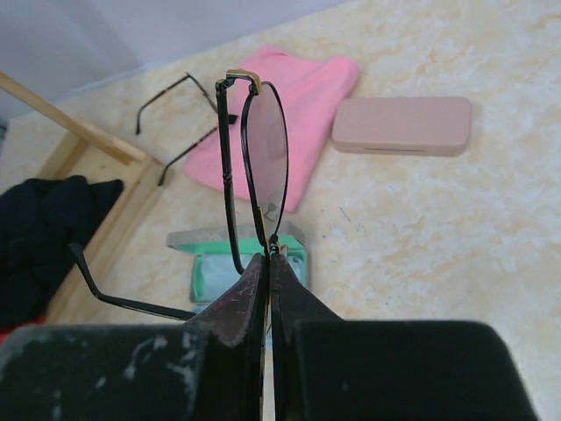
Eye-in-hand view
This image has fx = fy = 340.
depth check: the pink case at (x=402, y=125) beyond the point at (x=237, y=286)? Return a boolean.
True
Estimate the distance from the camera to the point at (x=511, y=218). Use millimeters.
~373 millimetres
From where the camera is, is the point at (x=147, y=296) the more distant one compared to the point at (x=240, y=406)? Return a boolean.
True
